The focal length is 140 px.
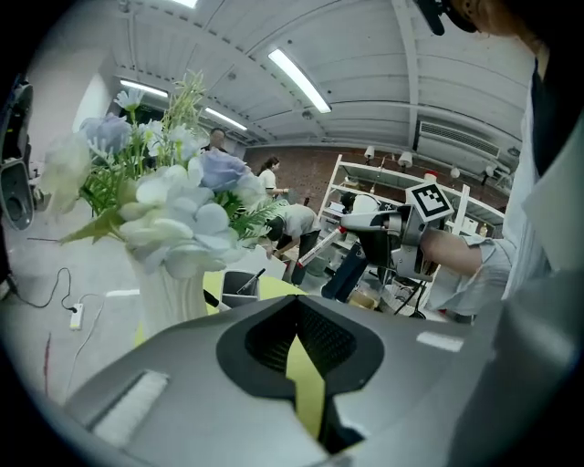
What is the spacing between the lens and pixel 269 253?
154.9 cm

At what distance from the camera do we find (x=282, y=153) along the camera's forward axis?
380.8 centimetres

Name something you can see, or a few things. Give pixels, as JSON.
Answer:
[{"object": "grey mesh pen holder", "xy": [237, 285]}, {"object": "red cap", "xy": [300, 264]}]

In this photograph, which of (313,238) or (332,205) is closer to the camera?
(313,238)

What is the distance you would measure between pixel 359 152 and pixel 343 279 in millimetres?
2566

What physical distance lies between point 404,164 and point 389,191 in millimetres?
613

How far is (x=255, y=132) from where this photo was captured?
365.1 cm

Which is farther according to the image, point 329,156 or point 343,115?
point 329,156

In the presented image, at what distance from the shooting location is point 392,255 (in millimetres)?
193

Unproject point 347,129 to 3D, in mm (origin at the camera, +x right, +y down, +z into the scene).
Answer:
(1152, -2186, 2474)

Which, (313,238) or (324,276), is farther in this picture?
(324,276)

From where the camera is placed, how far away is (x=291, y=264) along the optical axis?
5.314 ft

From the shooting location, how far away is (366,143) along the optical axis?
2317 millimetres

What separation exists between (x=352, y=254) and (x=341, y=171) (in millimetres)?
2017

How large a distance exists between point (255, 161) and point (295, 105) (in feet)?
9.387

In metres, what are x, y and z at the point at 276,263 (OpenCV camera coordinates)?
(-0.197, 0.368, 1.515)

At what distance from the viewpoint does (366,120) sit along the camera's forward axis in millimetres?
1983

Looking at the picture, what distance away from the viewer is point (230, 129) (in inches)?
147.29
